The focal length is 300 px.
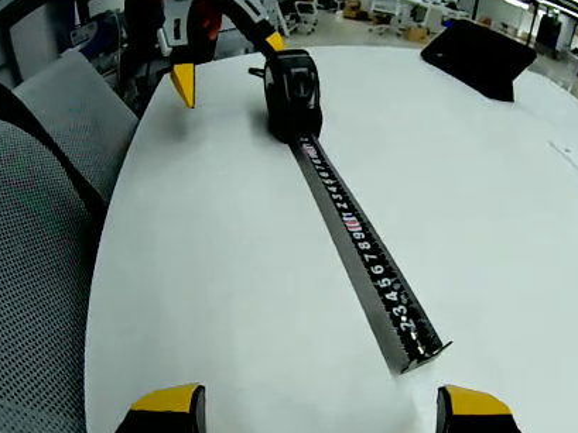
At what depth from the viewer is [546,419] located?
98 mm

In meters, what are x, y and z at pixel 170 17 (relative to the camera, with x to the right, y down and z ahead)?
(-0.137, -0.223, 0.261)

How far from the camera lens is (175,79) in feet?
0.924

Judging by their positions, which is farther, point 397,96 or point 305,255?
point 397,96

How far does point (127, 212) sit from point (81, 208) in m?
0.052

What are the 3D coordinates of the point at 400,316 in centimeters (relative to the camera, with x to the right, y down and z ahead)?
(6.1, 5.5, 15.0)

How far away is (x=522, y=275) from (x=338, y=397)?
164mm

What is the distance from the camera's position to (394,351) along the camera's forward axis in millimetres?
147

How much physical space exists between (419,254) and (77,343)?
0.257 m

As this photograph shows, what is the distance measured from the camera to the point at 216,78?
46.9 cm

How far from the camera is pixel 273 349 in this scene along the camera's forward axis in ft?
0.507

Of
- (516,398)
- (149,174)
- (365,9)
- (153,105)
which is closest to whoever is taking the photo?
(516,398)

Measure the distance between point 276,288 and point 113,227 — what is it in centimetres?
15.9

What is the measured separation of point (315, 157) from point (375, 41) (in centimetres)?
375.3

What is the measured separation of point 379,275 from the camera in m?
0.172

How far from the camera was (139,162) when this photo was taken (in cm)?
30.0

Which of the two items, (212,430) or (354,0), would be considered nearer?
(212,430)

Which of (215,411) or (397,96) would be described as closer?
(215,411)

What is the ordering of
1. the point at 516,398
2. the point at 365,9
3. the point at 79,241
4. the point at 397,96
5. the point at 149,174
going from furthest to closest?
the point at 365,9 > the point at 397,96 > the point at 149,174 > the point at 79,241 > the point at 516,398

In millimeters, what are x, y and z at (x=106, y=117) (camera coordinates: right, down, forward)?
(-251, -139, 340)

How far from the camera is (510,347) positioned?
13.7 cm

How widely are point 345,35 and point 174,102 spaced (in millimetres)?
3809

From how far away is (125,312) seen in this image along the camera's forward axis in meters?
0.174
